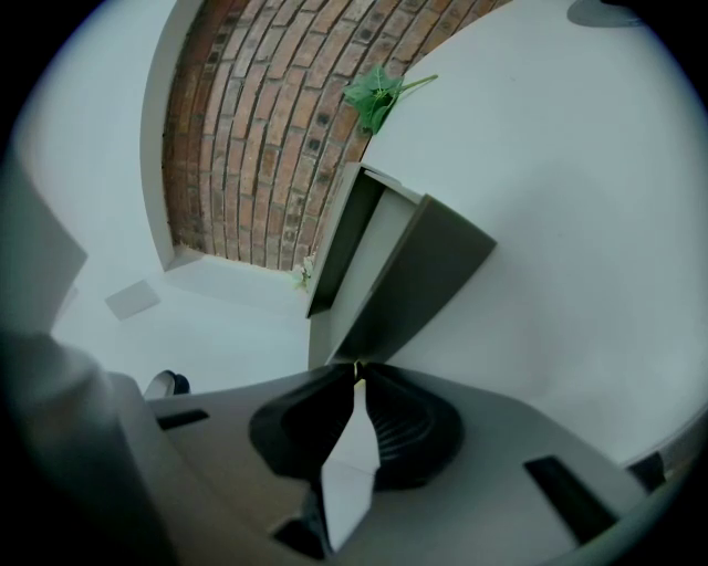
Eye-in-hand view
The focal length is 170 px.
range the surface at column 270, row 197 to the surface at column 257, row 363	601 mm
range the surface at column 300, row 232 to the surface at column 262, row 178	224 mm
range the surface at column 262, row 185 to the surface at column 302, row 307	458 mm
